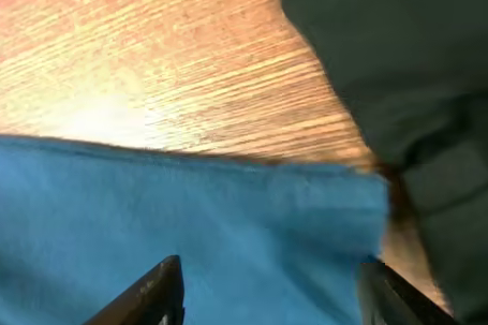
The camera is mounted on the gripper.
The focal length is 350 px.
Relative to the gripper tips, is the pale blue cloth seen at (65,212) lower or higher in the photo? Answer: higher
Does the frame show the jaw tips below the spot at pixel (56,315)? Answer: no
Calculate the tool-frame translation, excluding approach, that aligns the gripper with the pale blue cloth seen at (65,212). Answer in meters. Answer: 0.099 meters to the left, 0.023 meters down
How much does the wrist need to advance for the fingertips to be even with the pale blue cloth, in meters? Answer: 0.060 meters
